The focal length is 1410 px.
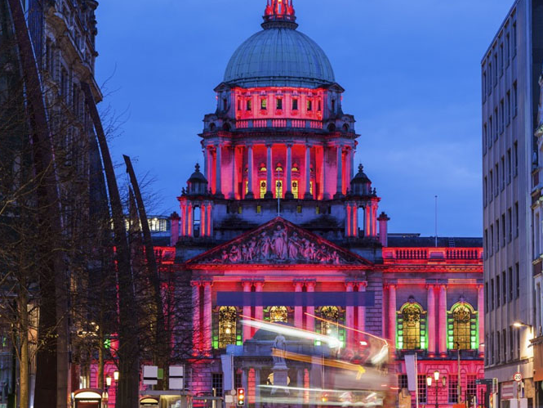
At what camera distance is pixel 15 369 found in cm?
6163

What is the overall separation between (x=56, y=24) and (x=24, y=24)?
3661 centimetres

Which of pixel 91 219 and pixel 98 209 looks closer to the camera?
pixel 91 219

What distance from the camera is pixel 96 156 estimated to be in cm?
6328

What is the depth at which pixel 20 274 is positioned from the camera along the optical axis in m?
35.2

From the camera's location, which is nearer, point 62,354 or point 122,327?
point 62,354

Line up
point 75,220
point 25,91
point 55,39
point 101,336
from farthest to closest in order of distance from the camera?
point 55,39, point 101,336, point 75,220, point 25,91

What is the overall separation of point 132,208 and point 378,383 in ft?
45.9

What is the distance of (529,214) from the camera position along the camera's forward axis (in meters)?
77.9

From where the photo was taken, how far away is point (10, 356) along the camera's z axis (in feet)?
198

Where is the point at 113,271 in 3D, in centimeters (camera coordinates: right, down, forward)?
(-589, 254, 5299)

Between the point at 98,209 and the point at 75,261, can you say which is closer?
the point at 75,261

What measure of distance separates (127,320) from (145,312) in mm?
3603

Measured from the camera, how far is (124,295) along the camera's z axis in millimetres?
57206

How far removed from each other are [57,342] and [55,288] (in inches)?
69.4

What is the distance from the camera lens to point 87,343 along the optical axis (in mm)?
54418

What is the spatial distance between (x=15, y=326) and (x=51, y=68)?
111 ft

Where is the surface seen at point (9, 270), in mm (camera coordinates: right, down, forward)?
(-6768, 1711, 36710)

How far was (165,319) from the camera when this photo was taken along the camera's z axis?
238 feet

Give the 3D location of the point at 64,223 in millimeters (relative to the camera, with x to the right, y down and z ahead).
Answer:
(-6526, 619, 44687)

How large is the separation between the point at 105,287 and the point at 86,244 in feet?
16.3

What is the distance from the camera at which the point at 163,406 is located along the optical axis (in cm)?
4523

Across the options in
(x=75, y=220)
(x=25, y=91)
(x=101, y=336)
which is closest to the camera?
(x=25, y=91)
